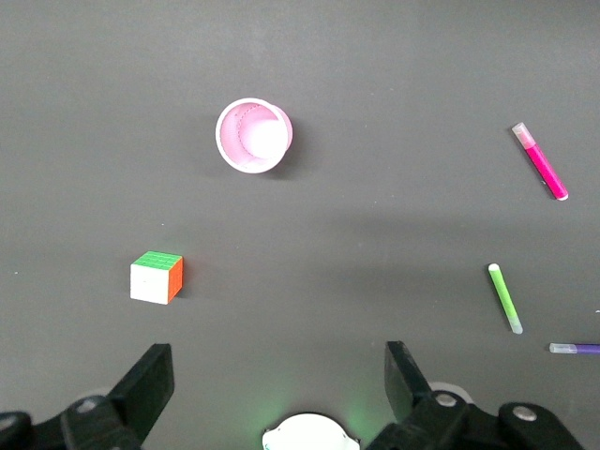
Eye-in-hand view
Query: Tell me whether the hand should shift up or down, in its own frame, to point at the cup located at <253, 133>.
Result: It's up in the gripper's frame.
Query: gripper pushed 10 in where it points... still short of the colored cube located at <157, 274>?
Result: Yes.
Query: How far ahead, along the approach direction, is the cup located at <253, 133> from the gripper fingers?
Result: Approx. 15.1 in.
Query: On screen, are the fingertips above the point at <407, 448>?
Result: Yes.
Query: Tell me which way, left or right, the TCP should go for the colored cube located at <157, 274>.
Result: My answer: left.
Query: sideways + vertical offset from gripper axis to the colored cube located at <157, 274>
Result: Shift 8.5 in left and 1.6 in down.
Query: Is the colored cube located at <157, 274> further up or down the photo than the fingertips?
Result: The colored cube located at <157, 274> is further up in the photo.
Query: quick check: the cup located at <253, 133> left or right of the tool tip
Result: Left, no doubt.
